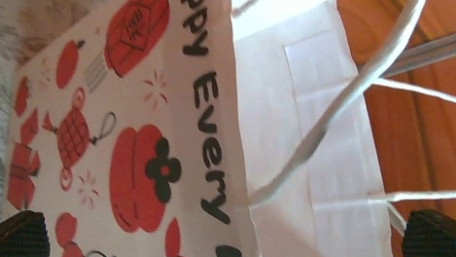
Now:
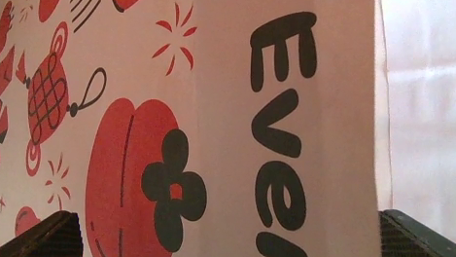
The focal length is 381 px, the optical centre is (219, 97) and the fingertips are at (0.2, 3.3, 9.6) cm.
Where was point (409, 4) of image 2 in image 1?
[303, 51]
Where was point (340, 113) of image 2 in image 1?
[226, 111]
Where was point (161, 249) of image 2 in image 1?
[160, 204]
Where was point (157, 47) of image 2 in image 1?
[145, 95]
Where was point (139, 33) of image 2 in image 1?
[134, 88]
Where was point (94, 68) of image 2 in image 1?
[106, 113]
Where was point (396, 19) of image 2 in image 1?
[297, 61]
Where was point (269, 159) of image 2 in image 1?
[206, 137]
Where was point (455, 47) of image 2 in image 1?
[331, 76]
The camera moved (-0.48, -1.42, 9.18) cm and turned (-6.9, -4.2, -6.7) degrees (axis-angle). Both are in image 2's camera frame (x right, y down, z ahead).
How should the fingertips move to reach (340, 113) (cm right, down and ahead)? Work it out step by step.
Match in image 1: (226, 111)
Lens distortion: small
Without the rotation = (226, 111) rotated by (6.9, 4.2, 6.7) degrees = (255, 67)
Disparity in x = 255 - 340 = -85 px
Pixels from centre = 255 - 219 = 36 px
Depth = (focal length × move right - pixels from centre × move ahead) / disparity = (381 × (-0.48) - 36 × 9.18) / (-85) = (-182.88 - 330.48) / (-85) = -513.36 / (-85) = 6.0 cm
Right of the camera = (x - centre x) × depth / focal length = (340 - 219) × 6.0 / 381 = 1.9 cm
Down from the camera = (y - centre y) × depth / focal length = (113 - 97) × 6.0 / 381 = 0.3 cm
Offset = (right, down, depth) - fingertips = (1.9, 0.3, 6.0) - (0.2, 3.3, 9.6) = (1.7, -3.0, -3.6) cm
Would the fingertips close on that exact spot? no
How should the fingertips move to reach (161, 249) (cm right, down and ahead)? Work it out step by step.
Match in image 1: (160, 204)
Lens distortion: small
Without the rotation = (160, 204) rotated by (6.9, 4.2, 6.7) degrees = (180, 150)
Disparity in y = 150 - 249 = -99 px
Pixels from centre = 150 - 97 = 53 px
Depth = (focal length × move down - pixels from centre × move ahead) / disparity = (381 × (-1.42) - 53 × 9.18) / (-99) = (-541.02 - 486.54) / (-99) = -1027.56 / (-99) = 10.4 cm
Right of the camera = (x - centre x) × depth / focal length = (161 - 219) × 10.4 / 381 = -1.6 cm
Down from the camera = (y - centre y) × depth / focal length = (249 - 97) × 10.4 / 381 = 4.1 cm
Offset = (right, down, depth) - fingertips = (-1.6, 4.1, 10.4) - (0.2, 3.3, 9.6) = (-1.8, 0.8, 0.8) cm
Would the fingertips close on that exact spot? maybe
